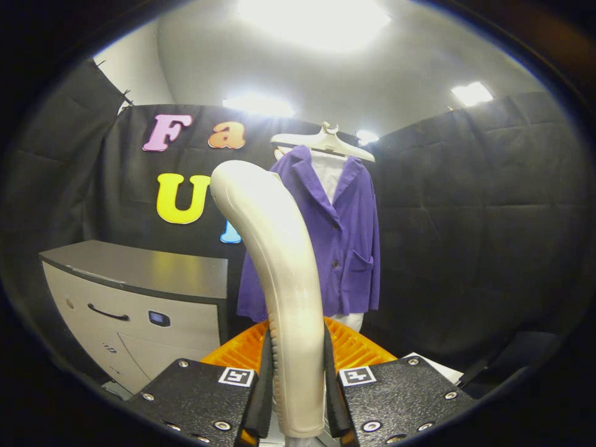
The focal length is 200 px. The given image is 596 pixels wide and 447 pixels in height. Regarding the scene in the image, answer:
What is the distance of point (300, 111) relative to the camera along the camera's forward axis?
298.2 cm

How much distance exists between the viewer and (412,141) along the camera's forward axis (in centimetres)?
69.7

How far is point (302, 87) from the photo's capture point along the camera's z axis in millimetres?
2300

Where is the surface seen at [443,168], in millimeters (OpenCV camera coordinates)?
(501, -224, 548)

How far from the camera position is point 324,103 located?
8.804 feet

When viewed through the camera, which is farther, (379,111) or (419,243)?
(379,111)

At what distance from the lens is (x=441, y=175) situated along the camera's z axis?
1.822 feet

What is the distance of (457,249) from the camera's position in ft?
1.54

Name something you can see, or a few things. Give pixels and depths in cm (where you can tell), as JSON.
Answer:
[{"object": "purple jacket", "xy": [344, 236]}, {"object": "white hanger", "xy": [326, 141]}, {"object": "grey-and-white cabinet", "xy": [143, 298]}, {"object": "cream-white garment steamer", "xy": [279, 261], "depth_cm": 10.5}]

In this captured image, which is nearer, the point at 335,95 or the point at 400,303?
the point at 400,303

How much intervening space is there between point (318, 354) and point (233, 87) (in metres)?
3.41

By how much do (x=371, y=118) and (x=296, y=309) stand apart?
3.75 meters

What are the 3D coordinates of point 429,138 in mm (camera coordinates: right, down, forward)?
(516, -392, 609)

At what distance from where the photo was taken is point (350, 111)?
2821mm

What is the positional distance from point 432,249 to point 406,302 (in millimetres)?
240

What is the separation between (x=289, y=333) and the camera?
3.74 inches

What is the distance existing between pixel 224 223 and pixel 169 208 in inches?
9.72

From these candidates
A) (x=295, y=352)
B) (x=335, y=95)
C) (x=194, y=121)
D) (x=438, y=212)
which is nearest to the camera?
(x=295, y=352)
